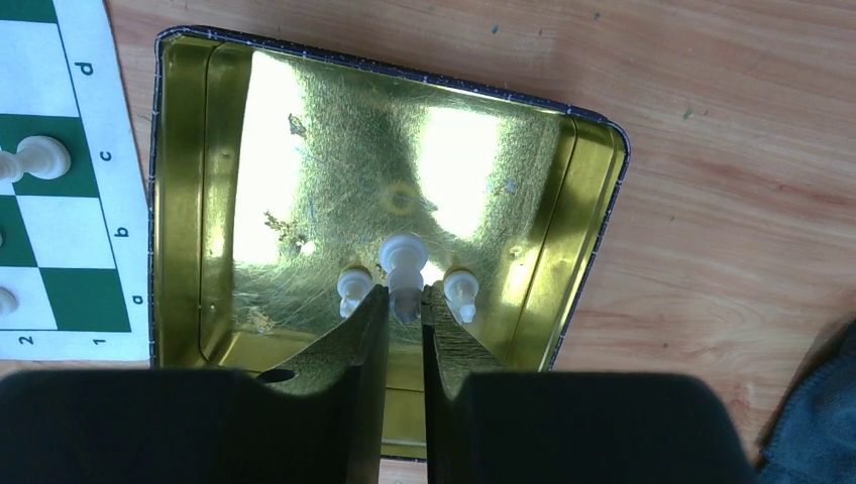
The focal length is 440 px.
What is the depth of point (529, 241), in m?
0.22
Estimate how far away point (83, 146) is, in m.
0.20
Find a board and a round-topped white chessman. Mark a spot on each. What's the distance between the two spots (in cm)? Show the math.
Board: pixel (76, 216), depth ≈ 20.6 cm
Round-topped white chessman: pixel (42, 158), depth ≈ 18.7 cm
Gap in the image plane ≈ 2.4 cm
Depth gap = 20.6 - 18.7 = 1.9 cm
Straight-line distance = √(gap in the image plane² + depth gap²) = √(2.4² + 1.9²) = 3.1 cm
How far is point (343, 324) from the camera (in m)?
0.11
